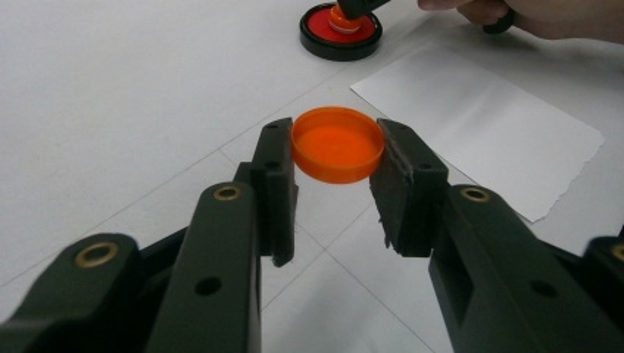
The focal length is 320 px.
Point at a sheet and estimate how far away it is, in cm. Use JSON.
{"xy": [477, 121], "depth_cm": 22.3}
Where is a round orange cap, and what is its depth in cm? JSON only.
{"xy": [339, 143], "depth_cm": 10.9}
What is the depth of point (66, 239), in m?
0.16
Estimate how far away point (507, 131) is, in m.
0.22
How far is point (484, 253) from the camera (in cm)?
6.0
